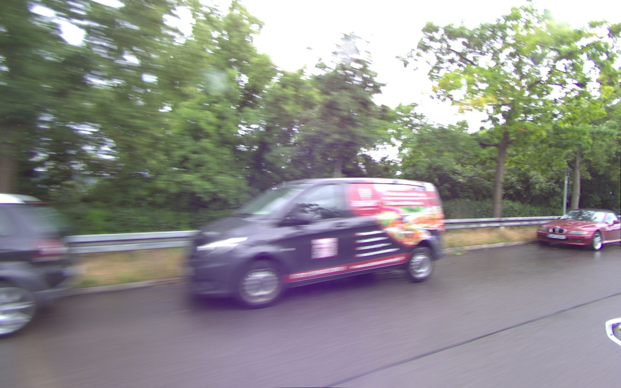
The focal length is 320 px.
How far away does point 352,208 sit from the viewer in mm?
5346

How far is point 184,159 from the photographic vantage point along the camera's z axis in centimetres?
1101

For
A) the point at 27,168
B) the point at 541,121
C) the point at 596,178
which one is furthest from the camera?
the point at 596,178

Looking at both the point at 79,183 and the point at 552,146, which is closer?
the point at 79,183

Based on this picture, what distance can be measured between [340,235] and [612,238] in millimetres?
11540

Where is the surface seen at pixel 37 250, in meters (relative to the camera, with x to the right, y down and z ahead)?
(-3.15, 0.60, 3.65)

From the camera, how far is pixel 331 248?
503 centimetres

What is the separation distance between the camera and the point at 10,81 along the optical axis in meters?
5.13

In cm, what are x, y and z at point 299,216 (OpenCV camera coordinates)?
(-20, 29, 474)

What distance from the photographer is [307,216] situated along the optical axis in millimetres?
4583

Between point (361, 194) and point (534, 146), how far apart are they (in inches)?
539

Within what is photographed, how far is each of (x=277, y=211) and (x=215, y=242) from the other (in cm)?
96

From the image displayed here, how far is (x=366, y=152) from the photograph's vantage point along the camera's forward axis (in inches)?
534

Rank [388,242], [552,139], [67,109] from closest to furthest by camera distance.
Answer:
1. [388,242]
2. [67,109]
3. [552,139]

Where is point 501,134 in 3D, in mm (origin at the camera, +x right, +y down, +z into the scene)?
(7230, -2272, 12231)

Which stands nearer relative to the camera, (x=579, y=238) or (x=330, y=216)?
(x=330, y=216)

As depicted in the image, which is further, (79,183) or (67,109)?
(79,183)

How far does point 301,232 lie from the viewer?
4847 mm

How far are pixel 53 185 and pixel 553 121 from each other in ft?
63.5

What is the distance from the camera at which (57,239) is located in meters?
3.69

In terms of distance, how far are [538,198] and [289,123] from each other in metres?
19.8

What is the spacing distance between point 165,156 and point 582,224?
14.0 metres

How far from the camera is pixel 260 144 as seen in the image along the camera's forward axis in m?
12.8
